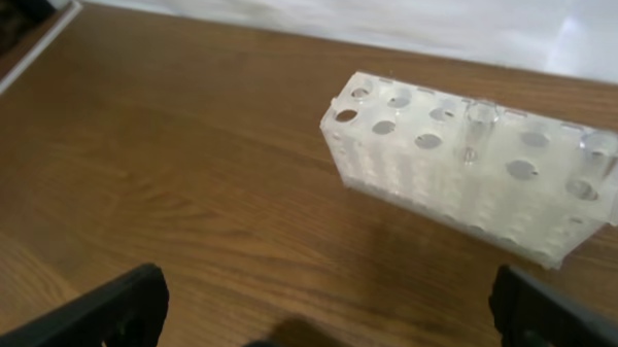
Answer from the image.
From the end effector fingertips to the test tube seen at (x=601, y=142) it is 18.6 centimeters.
